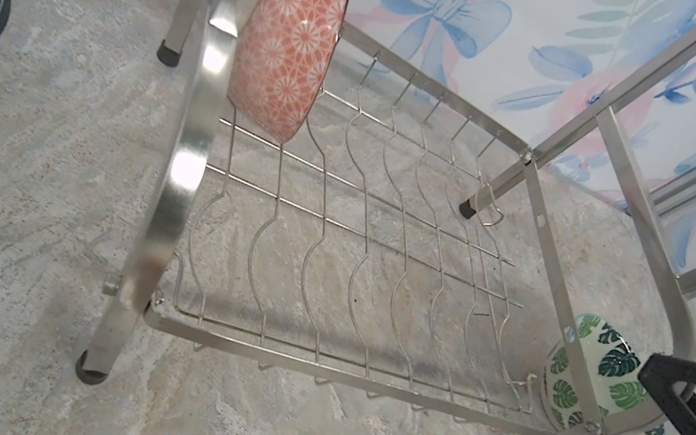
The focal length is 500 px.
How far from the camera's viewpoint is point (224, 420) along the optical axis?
266 mm

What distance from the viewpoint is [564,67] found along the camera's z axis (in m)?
0.632

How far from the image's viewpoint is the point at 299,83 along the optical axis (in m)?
0.272

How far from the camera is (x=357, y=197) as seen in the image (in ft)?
1.425

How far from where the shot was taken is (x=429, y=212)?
49.0cm

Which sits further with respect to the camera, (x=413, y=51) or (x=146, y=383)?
(x=413, y=51)

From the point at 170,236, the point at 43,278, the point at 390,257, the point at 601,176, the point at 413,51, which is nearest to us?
the point at 170,236

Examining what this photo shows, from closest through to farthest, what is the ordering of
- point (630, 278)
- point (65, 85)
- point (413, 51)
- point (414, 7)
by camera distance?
point (65, 85) → point (414, 7) → point (413, 51) → point (630, 278)

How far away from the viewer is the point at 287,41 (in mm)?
263

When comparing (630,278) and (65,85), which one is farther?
(630,278)

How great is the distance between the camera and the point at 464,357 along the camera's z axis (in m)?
0.418

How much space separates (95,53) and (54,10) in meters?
0.036

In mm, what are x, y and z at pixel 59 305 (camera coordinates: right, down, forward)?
(-149, 42, 244)

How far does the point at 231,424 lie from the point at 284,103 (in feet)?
0.550

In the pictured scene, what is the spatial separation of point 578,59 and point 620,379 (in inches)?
13.29

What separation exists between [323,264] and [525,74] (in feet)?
1.266

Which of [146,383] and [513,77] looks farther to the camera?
[513,77]

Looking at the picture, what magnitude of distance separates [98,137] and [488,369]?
13.48 inches

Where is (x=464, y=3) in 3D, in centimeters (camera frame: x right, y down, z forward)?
(11.2, -19.6, 54.9)

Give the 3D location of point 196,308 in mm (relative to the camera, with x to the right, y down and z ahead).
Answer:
(-92, 51, 291)

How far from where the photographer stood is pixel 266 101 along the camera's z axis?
11.06 inches

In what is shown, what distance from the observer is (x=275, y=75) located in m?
0.270

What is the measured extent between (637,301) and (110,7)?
67.0 cm
